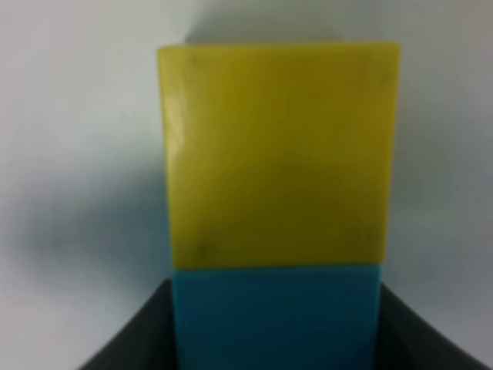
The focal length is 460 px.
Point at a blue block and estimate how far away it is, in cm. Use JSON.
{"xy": [277, 316], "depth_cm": 9.6}
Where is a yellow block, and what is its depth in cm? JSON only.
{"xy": [277, 154], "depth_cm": 8.7}
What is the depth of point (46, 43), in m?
0.110
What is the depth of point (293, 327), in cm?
9.6
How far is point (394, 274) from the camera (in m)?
0.126
